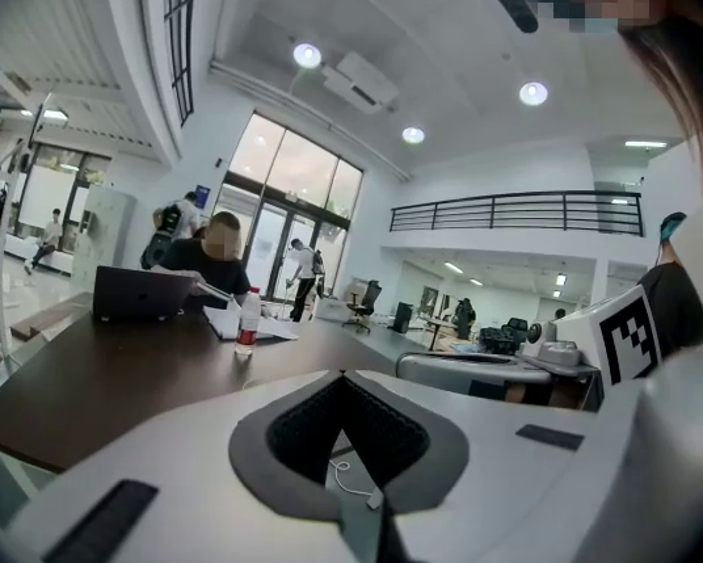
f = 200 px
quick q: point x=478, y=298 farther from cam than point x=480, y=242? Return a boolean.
True
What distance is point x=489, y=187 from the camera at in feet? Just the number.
12.3
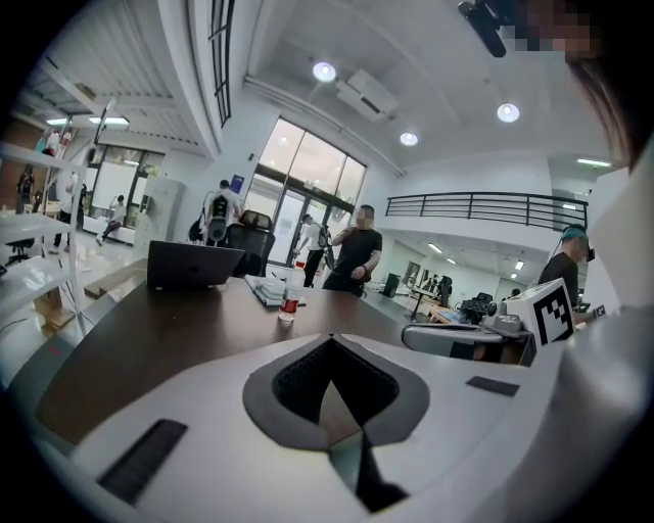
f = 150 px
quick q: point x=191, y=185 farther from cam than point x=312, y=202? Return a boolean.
False
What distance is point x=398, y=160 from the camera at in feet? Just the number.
15.7
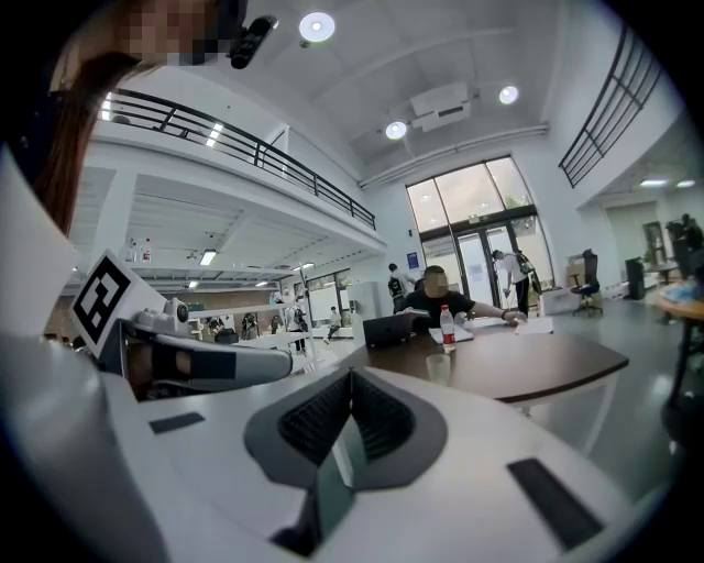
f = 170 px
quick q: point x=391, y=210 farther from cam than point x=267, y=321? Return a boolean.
False
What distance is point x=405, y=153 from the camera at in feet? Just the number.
13.2
